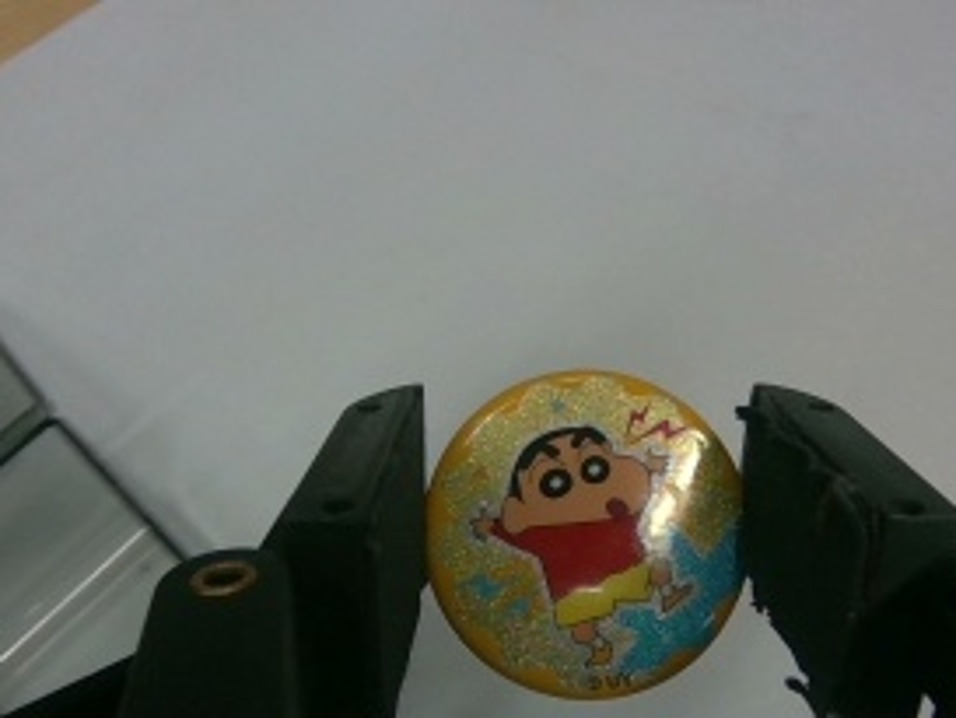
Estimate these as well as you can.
How wide is the round badge where the fingers would close on it?
A: 1.0 inches
B: 2.0 inches
C: 0.7 inches
D: 1.4 inches

D

